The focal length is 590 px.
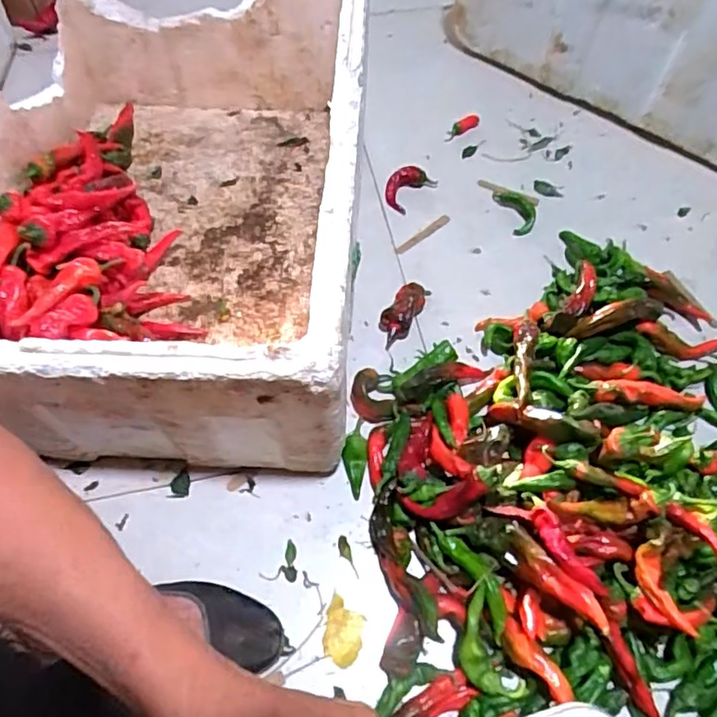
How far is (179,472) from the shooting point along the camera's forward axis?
0.659m

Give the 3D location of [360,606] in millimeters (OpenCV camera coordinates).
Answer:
(2, 252, 602)

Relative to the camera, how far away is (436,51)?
43.83 inches

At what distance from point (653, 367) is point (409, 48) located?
73.6 cm

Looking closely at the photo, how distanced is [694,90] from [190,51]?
75.0cm

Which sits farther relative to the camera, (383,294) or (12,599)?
(383,294)

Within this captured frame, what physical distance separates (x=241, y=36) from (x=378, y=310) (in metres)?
0.424

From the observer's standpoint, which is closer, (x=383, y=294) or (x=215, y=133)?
(x=383, y=294)

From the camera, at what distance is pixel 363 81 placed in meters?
0.660

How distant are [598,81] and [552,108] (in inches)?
3.10

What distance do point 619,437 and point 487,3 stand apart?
2.765 feet

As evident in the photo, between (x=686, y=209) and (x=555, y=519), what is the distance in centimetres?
59.6

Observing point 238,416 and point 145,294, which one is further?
point 145,294

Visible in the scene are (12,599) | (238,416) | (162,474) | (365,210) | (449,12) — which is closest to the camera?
(12,599)

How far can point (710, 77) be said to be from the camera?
2.853 feet

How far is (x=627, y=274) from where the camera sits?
2.636 ft

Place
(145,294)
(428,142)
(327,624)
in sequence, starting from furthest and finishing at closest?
1. (428,142)
2. (145,294)
3. (327,624)

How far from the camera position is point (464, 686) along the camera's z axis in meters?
0.553

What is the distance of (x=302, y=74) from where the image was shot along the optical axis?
89.2 cm

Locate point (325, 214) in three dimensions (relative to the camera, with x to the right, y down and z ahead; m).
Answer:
(-0.030, -0.128, 0.525)

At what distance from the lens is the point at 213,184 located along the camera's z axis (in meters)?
0.837

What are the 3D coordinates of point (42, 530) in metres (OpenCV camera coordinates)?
(-0.152, 0.083, 0.284)

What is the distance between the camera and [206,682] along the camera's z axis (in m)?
0.266
